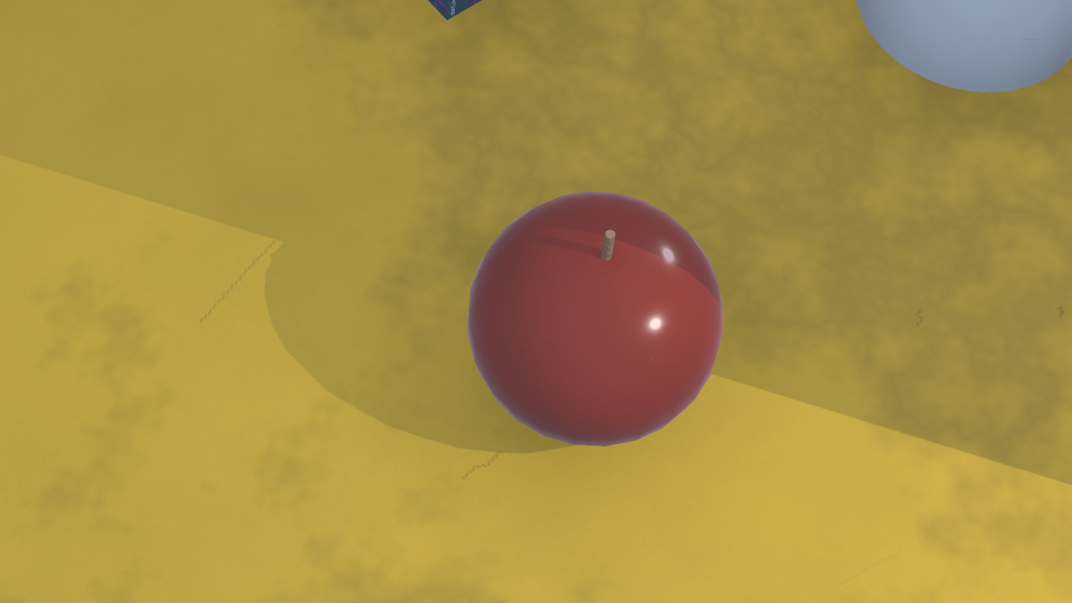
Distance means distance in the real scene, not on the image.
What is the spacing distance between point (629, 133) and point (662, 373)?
116mm

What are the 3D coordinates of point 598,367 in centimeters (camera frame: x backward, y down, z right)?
(-53.4, 1.6, 1.5)

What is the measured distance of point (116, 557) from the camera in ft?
1.818

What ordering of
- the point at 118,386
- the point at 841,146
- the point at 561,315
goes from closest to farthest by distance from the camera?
1. the point at 561,315
2. the point at 118,386
3. the point at 841,146

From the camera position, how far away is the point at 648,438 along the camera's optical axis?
0.582m

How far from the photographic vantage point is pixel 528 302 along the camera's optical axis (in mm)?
537

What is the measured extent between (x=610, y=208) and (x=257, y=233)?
0.369ft

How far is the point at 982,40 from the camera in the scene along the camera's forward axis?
0.630m

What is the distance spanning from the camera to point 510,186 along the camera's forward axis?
24.46 inches

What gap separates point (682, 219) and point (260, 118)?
0.125m

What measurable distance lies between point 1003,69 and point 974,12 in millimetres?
28

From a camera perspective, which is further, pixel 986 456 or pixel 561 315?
pixel 986 456

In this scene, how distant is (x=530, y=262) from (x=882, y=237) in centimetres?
12.8

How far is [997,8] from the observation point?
0.617 meters

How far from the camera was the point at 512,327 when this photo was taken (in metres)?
0.540

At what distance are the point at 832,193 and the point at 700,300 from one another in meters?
0.098

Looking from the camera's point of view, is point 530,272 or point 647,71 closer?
point 530,272

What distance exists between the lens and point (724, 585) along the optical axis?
56.2cm

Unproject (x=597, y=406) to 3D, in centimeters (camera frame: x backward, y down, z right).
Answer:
(-54.0, 2.6, 1.5)

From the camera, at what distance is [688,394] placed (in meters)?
0.551

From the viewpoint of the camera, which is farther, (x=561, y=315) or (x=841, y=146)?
(x=841, y=146)

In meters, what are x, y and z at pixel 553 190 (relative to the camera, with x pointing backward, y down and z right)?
(-0.622, -0.032, 0.005)

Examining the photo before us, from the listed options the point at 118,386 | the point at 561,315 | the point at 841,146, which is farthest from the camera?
the point at 841,146
